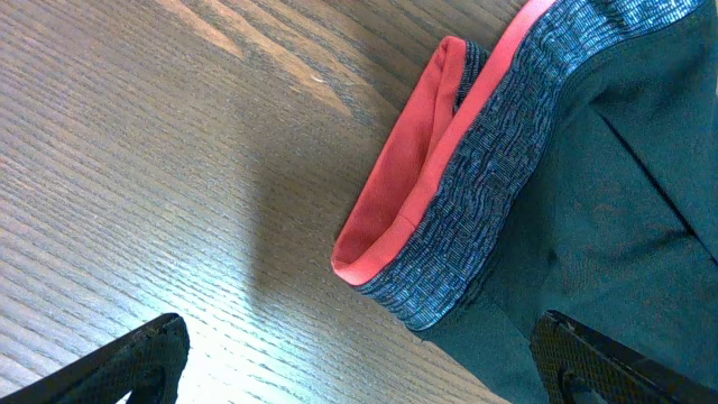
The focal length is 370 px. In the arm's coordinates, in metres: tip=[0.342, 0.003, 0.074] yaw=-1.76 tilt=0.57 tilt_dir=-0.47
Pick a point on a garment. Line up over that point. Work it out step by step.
Garment: at (534, 211)
Going straight down, the gripper lands at: (329, 286)
Offset right in the picture: about 0.107 m
Offset up in the picture: about 0.039 m
Picture right, in the arm's axes = (cos(yaw), sin(yaw)) = (cos(-1.76), sin(-1.76)) = (-0.188, -0.982)
Picture up, in the arm's axes = (-sin(yaw), cos(yaw)) = (0.982, -0.188)
Move = offset right * picture right + offset up * picture up = 0.107 * (-0.188, -0.982) + 0.039 * (0.982, -0.188) = (0.018, -0.112) m
New position = tip + move = (0.342, 0.003) + (0.018, -0.112) = (0.360, -0.109) m
Length of the move = sqrt(0.018^2 + (-0.112)^2) = 0.113 m
Already lined up (within 0.02 m)? 0.113 >= 0.02, so no
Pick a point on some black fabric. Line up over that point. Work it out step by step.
Black fabric: at (604, 253)
Going straight down, the gripper lands at: (329, 286)
Offset right in the picture: about 0.147 m
Offset up in the picture: about 0.017 m
Picture right, in the arm's axes = (cos(yaw), sin(yaw)) = (cos(-1.76), sin(-1.76)) = (-0.188, -0.982)
Picture up, in the arm's axes = (-sin(yaw), cos(yaw)) = (0.982, -0.188)
Move = offset right * picture right + offset up * picture up = 0.147 * (-0.188, -0.982) + 0.017 * (0.982, -0.188) = (-0.011, -0.148) m
New position = tip + move = (0.342, 0.003) + (-0.011, -0.148) = (0.331, -0.145) m
Length of the move = sqrt((-0.011)^2 + (-0.148)^2) = 0.148 m
Already lined up (within 0.02 m)? 0.148 >= 0.02, so no
